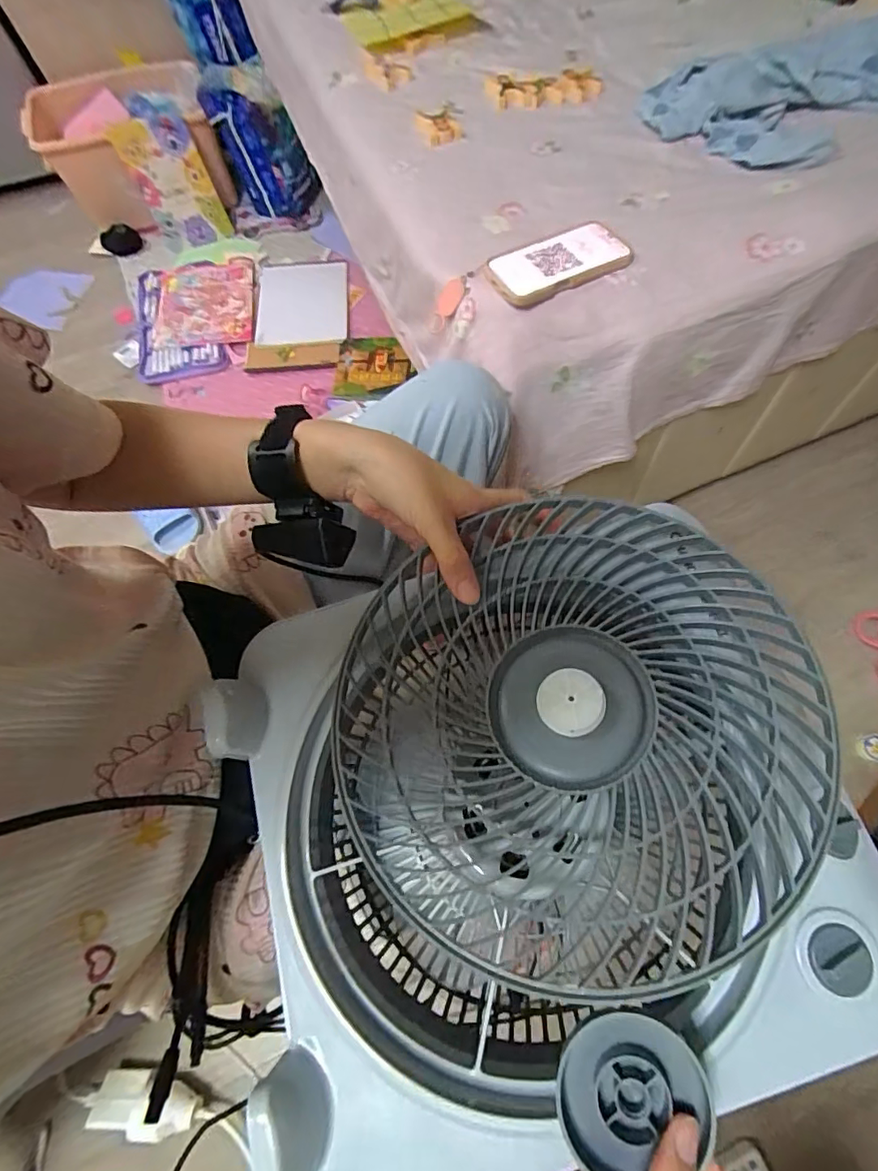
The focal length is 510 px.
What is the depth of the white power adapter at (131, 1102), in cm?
63.1
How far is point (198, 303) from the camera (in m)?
1.18
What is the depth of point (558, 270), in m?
0.56
